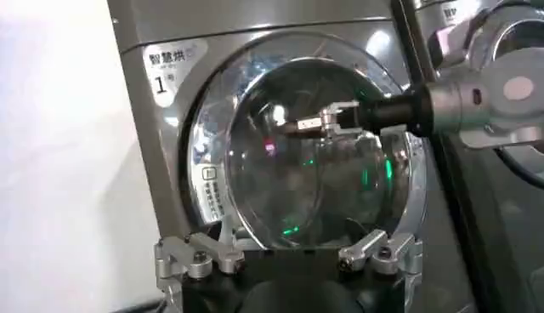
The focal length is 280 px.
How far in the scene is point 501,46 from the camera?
82.0 centimetres

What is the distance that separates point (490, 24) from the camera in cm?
80.1

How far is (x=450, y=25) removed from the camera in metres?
0.764

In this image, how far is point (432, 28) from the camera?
0.752 m

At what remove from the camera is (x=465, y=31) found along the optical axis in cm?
76.7

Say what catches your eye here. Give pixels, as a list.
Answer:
- door glass [314,188]

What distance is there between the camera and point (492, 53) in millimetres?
783

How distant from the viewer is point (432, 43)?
2.473 feet

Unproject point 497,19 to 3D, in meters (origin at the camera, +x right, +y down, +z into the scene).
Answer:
(0.656, -0.411, 0.814)

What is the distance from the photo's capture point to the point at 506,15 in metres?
0.823

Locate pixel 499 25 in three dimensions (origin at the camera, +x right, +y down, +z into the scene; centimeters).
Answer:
(65.9, -39.0, 81.1)
